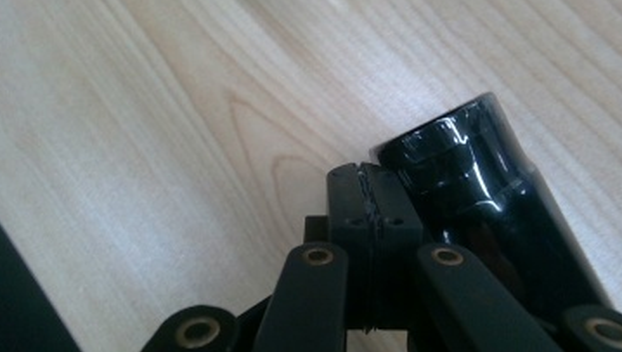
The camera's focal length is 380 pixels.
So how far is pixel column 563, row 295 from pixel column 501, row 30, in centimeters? It's about 8.9 cm.
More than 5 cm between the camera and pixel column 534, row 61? yes
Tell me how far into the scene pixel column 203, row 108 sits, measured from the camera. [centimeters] Approximately 14.1 cm.
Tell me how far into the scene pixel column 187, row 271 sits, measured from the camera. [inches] 5.4 in or so.
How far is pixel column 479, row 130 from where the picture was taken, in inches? Approximately 3.6 in.
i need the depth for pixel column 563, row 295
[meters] 0.085 m from the camera.
